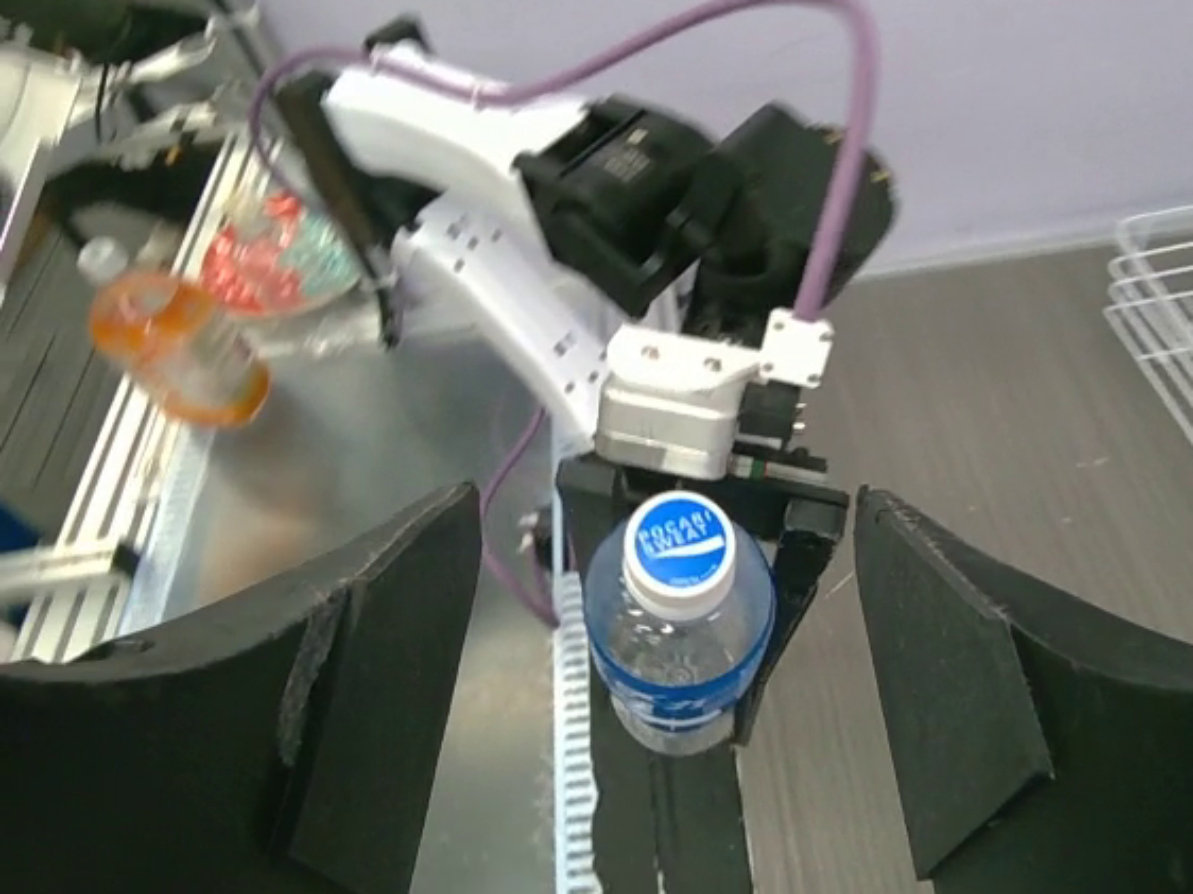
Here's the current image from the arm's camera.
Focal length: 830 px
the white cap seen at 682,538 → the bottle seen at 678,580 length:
1.1 cm
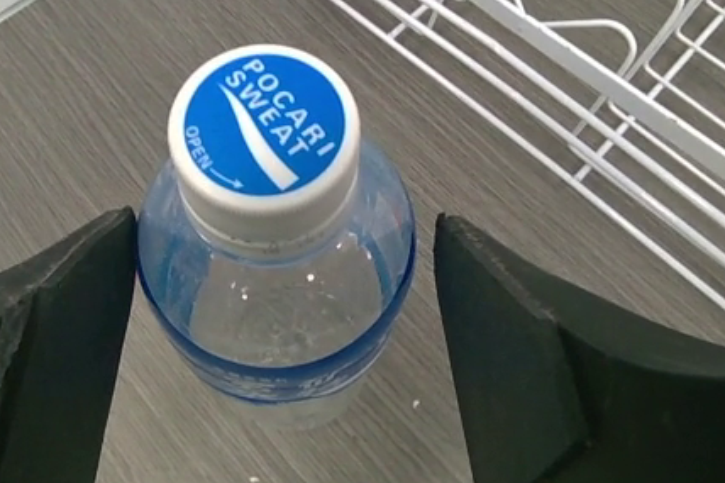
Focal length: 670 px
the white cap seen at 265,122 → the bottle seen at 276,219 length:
1.4 cm
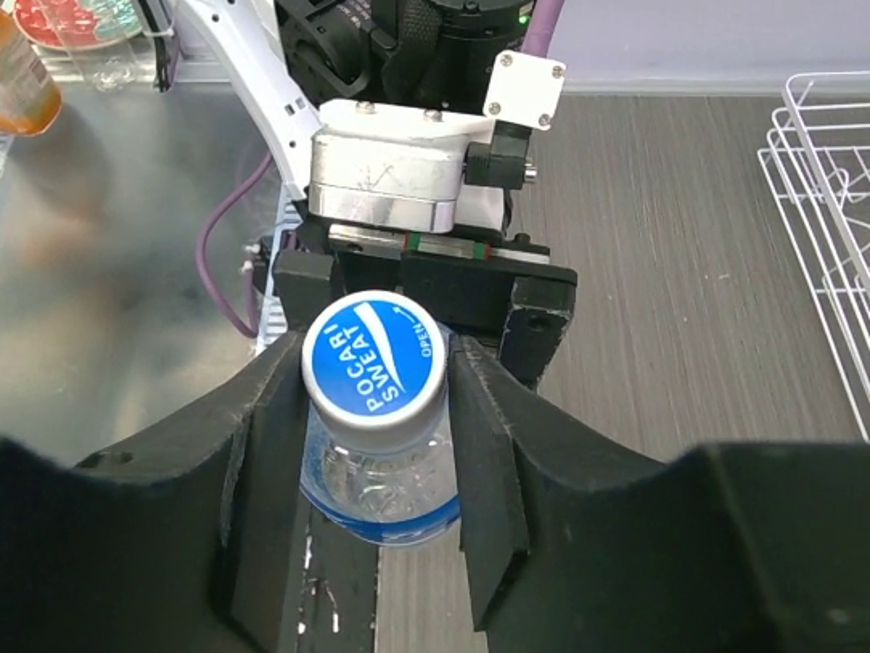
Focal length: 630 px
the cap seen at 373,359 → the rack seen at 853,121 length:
80.2 cm
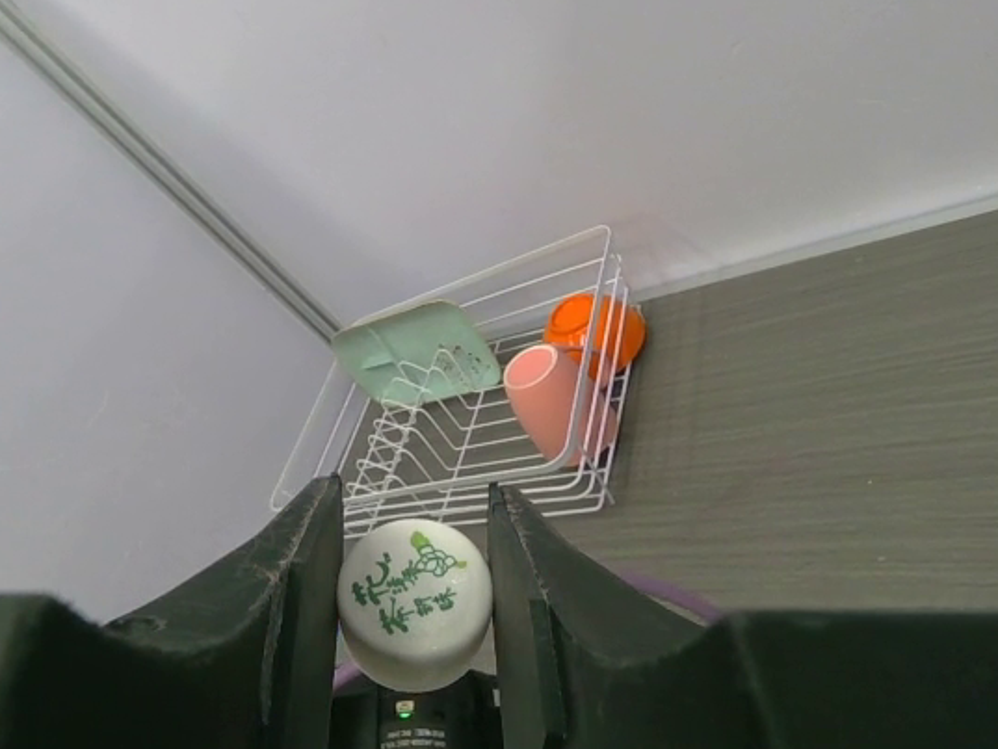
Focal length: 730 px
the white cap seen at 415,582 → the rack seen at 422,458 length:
75.8 cm
